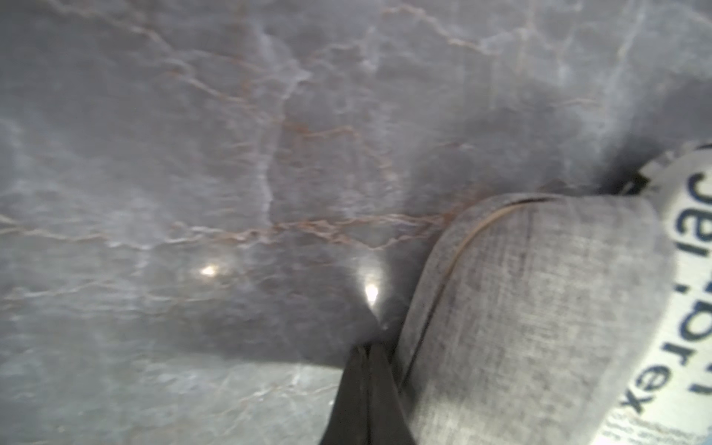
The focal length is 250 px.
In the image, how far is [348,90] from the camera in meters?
0.065

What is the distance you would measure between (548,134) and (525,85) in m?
0.017

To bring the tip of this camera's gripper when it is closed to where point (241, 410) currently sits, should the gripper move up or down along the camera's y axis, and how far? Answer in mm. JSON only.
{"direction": "down", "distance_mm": 18}

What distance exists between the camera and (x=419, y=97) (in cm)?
6.8

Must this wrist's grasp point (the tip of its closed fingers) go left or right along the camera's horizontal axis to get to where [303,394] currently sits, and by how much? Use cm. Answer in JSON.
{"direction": "left", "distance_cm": 2.2}

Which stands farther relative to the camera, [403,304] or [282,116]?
[403,304]

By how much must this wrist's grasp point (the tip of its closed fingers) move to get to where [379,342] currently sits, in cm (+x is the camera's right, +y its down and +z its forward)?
(0.8, -0.6, 0.1)

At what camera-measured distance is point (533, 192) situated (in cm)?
8.5

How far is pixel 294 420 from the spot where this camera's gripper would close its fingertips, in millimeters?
38

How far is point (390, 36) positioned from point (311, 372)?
10.6 cm

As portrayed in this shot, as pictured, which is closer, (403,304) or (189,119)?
(189,119)

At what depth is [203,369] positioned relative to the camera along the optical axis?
85 mm

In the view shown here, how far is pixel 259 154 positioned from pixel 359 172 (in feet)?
0.090

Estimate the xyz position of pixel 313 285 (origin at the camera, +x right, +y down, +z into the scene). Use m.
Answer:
(-0.015, 0.020, 0.082)

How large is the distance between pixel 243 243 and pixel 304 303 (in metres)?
0.027

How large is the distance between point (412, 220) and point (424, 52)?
4.4 centimetres

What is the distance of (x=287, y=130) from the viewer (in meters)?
0.065

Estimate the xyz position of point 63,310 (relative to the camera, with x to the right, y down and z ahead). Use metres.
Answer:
(-0.083, 0.024, 0.070)

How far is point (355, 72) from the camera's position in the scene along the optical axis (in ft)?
0.209

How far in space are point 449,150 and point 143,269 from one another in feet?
0.308

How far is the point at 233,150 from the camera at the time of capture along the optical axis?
0.064 meters

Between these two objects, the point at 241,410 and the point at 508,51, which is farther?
the point at 241,410

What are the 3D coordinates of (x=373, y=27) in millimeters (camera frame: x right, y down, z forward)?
(4, -44, 61)

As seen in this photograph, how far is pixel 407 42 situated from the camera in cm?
6.3

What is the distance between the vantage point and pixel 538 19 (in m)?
0.067
